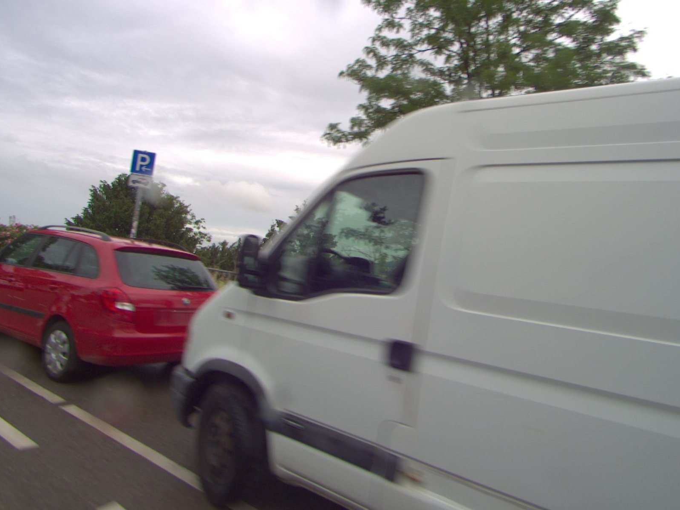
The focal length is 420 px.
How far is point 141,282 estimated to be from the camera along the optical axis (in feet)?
13.8

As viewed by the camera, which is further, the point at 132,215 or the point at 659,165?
the point at 132,215

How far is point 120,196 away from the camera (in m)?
21.8

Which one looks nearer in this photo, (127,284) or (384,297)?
(384,297)

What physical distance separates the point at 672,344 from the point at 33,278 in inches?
221

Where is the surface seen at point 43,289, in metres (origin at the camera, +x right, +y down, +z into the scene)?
(-3.13, 0.36, 4.58)

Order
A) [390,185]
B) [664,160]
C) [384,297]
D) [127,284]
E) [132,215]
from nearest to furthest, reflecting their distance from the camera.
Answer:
1. [664,160]
2. [384,297]
3. [390,185]
4. [127,284]
5. [132,215]

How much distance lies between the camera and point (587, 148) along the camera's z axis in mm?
1719

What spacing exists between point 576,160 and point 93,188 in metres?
25.2

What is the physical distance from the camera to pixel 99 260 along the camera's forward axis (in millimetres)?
4368

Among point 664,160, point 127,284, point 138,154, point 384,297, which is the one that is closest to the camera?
point 664,160

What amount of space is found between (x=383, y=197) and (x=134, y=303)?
117 inches

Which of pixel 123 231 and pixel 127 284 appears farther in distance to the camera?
pixel 123 231

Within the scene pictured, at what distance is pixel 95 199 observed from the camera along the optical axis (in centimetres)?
2193

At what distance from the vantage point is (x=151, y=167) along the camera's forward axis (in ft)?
25.5

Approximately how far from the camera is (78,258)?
4.61 metres

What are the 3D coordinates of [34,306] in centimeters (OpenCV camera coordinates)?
(-329, 54, 467)

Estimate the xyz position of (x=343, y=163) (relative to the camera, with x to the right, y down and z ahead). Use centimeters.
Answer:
(2, -49, 235)

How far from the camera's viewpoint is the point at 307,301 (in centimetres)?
233

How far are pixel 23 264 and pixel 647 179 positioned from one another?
612cm

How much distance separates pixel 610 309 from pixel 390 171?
1.17 meters

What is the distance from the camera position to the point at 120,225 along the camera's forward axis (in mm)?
21712

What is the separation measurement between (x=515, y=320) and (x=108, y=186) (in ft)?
81.9
